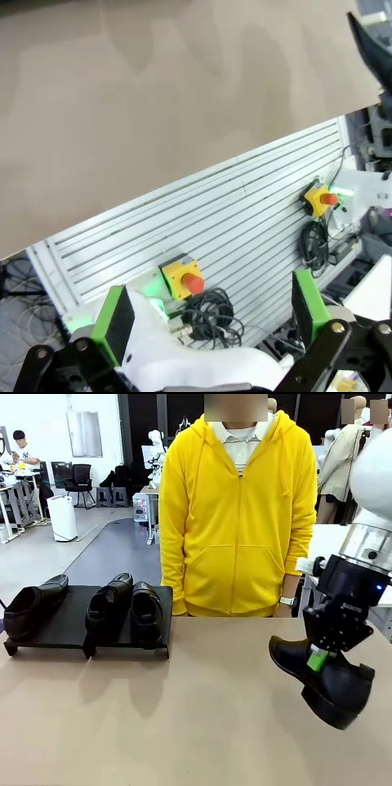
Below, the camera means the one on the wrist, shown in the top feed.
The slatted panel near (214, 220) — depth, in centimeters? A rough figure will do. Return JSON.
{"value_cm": 72}

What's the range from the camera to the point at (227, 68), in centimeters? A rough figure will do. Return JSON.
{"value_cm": 54}

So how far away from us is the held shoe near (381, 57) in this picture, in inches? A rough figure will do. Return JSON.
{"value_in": 19}

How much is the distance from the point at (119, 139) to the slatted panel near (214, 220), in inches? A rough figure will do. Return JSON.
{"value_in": 14}

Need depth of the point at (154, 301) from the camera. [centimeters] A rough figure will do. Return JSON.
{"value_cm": 62}

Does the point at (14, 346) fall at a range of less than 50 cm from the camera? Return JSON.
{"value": false}

